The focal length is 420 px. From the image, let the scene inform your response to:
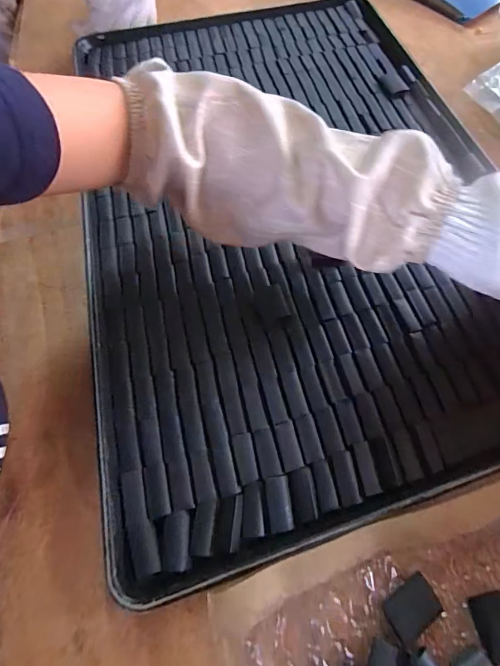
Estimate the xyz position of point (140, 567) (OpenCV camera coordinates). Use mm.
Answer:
(-61, 134, 298)

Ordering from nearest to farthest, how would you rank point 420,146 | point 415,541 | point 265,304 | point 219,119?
point 420,146
point 219,119
point 415,541
point 265,304

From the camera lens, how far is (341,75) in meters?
0.460

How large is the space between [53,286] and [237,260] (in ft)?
0.539

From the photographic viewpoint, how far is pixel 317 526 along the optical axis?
295 mm

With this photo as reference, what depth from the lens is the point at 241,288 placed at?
365 mm

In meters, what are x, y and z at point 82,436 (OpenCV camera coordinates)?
(-0.118, 0.068, 0.350)

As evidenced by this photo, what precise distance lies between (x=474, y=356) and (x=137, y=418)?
0.257 meters

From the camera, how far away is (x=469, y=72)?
465 mm

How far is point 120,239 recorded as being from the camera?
0.395 metres

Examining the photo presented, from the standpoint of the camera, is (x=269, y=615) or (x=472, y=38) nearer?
(x=269, y=615)

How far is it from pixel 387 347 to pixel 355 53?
0.389m

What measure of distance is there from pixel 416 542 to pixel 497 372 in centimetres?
13.3

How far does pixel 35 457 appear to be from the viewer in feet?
1.145

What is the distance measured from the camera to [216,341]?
34.9 cm

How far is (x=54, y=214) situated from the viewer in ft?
1.418

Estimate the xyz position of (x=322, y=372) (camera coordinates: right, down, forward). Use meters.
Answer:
(0.057, 0.026, 0.330)

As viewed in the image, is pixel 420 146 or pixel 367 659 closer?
pixel 420 146

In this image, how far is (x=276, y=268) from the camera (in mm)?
366

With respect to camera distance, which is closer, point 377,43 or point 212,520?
point 212,520

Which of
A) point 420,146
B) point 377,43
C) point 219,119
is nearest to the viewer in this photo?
point 420,146

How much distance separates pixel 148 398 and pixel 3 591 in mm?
135

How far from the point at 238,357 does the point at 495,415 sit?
195mm
